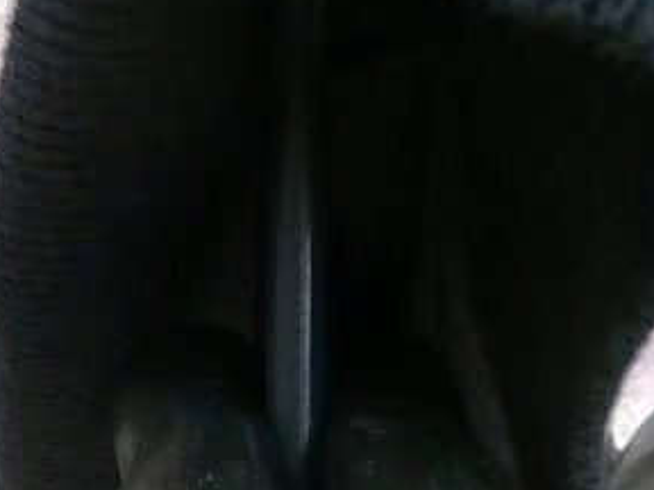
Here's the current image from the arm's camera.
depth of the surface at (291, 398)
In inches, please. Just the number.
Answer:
3
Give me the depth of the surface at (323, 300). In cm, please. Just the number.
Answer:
8
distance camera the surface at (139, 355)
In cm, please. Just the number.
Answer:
9
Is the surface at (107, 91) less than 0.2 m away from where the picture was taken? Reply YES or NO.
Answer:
YES
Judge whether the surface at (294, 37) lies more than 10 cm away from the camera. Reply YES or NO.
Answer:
NO
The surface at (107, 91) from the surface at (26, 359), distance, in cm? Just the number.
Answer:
3
